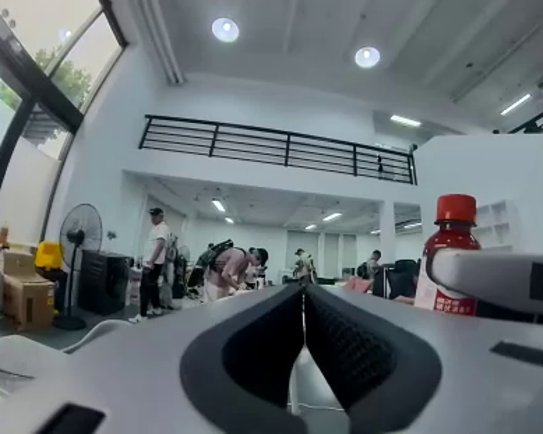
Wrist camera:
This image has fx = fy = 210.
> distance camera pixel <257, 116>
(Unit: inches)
161.8 inches
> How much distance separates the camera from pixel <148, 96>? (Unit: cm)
373.0 centimetres
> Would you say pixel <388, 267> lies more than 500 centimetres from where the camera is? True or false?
False
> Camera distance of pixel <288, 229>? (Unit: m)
7.735 metres
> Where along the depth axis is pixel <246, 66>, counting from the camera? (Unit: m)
4.210 metres
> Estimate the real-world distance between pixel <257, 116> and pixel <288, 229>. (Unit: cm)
452.9 centimetres
